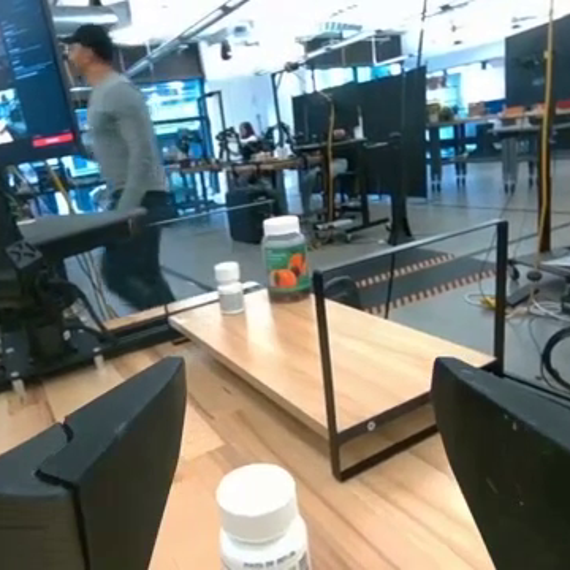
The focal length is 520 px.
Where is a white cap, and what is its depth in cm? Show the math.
Pixel: (258, 505)
Edges: (221, 507), (295, 499)
Apparent size = sqrt((295 - 221)^2 + (507 - 499)^2) = 74 px
Real size: about 3.9 cm
Distance from the camera = focal length * real size / apparent size = 520 * 3.9 / 74 = 27.4 cm
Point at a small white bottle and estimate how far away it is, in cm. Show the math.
Pixel: (265, 540)
Edges: (220, 520), (299, 515)
Apparent size = sqrt((299 - 220)^2 + (520 - 515)^2) = 79 px
Real size: about 4.2 cm
Distance from the camera = focal length * real size / apparent size = 520 * 4.2 / 79 = 27.6 cm
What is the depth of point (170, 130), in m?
4.99
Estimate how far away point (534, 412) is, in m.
0.08
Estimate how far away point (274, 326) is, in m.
0.65
